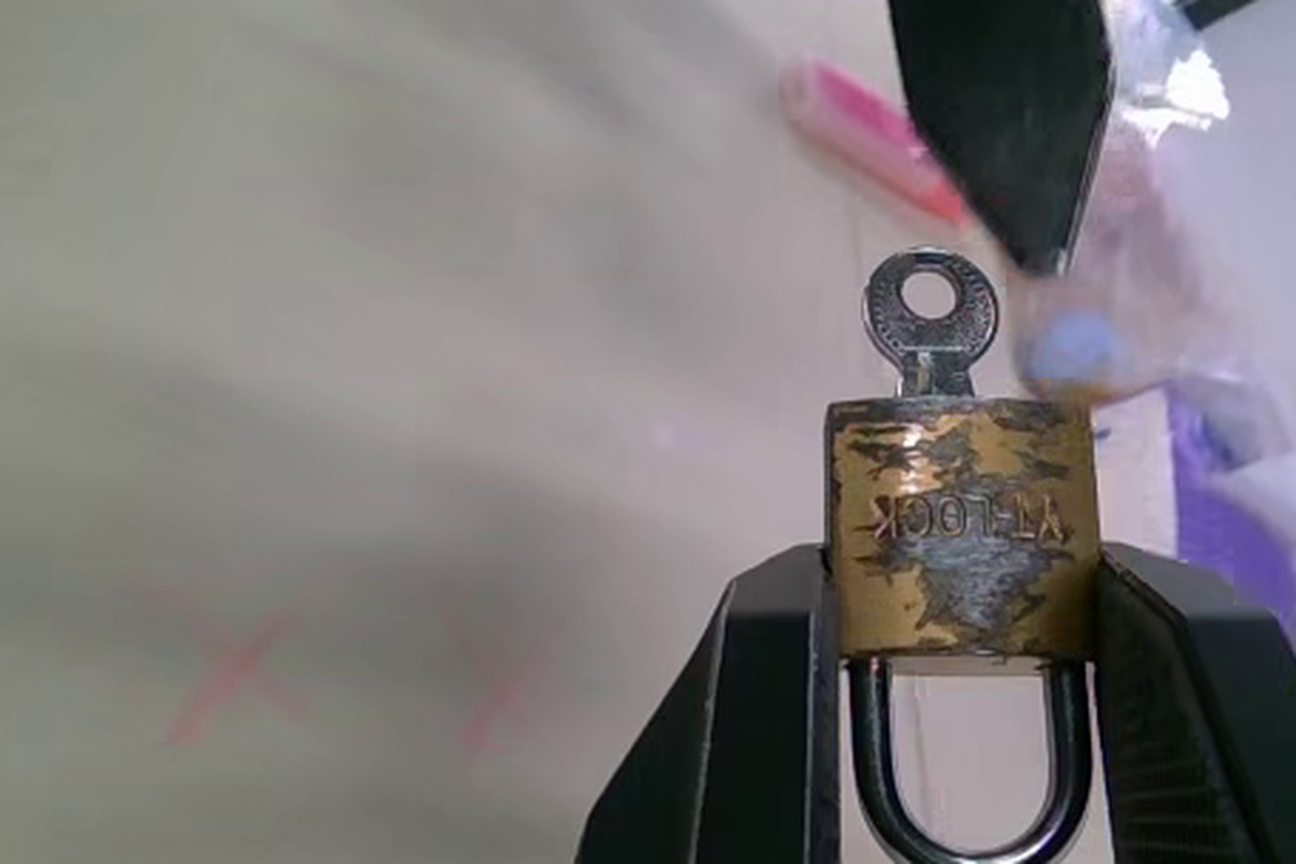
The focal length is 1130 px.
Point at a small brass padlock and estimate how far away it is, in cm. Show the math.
Pixel: (964, 515)
Endpoints: (831, 569), (1095, 569)
Size in the image = 1095 - 831 = 264 px
Actual size ≈ 2.3 cm
Depth = focal length × actual size / size in the image = 1130 × 2.3 / 264 = 9.8 cm
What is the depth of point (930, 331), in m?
0.115
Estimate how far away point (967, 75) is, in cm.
13.2
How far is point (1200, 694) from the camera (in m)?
0.071
